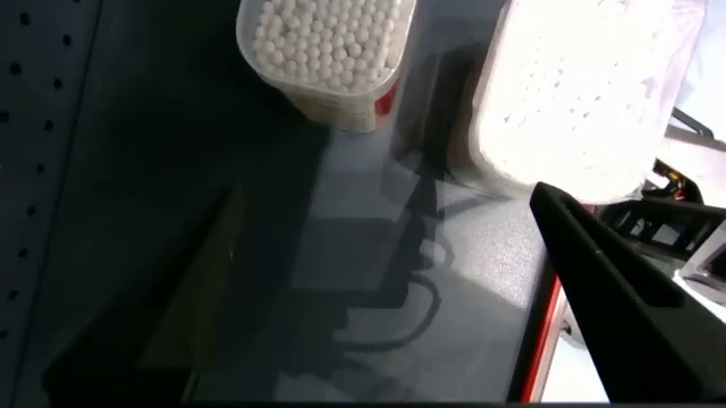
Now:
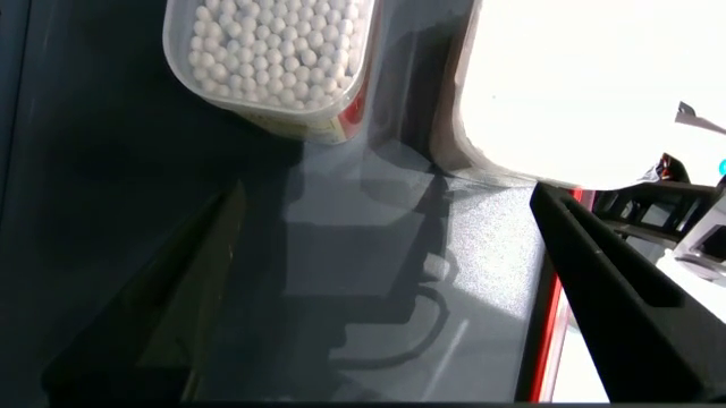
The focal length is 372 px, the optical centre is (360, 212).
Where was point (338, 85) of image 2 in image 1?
[378, 75]
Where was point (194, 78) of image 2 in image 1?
[256, 62]
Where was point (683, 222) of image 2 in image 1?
[693, 242]
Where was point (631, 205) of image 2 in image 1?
[642, 223]
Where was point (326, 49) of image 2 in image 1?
[370, 43]
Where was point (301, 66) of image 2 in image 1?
[347, 56]
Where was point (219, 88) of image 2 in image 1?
[276, 71]
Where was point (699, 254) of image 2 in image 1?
[706, 274]
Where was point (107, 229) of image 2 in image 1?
[154, 195]
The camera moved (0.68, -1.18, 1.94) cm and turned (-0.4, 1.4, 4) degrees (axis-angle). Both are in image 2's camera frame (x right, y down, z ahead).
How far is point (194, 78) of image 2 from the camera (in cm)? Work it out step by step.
Match in image 1: (256, 62)
Lens distortion: small
Corrected for the turn = (256, 62) rotated by (0.4, -1.4, -4) degrees = (235, 66)
Parallax in x = 235 − 194 = 41 px
Pixels from centre = 235 − 360 = -125 px
Depth = (focal length × move right − pixels from centre × move ahead) / parallax = (372 × 0.68 − (-125) × 1.94) / 41 = (252.96 − (-242.5)) / 41 = 495.46 / 41 = 12.1 cm
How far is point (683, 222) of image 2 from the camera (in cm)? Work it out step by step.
Match in image 1: (693, 242)
Lens distortion: small
Corrected for the turn = (693, 242) rotated by (0.4, -1.4, -4) degrees = (678, 216)
Parallax in y = 216 − 222 = -6 px, too small to triangulate
Depth ≈ 77.1 cm
